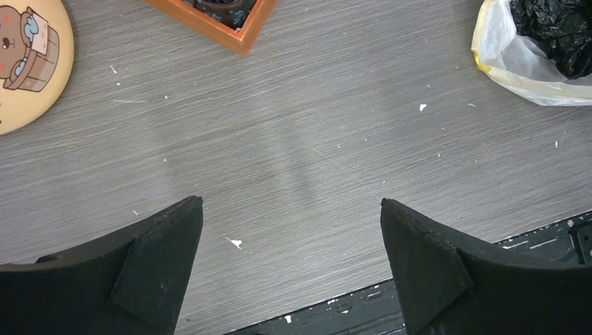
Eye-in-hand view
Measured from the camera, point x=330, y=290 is 36.6 cm away.
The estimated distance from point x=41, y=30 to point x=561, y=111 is 59.3 cm.
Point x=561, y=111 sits 38.7 cm from the camera.
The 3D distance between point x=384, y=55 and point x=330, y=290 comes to 29.5 cm.
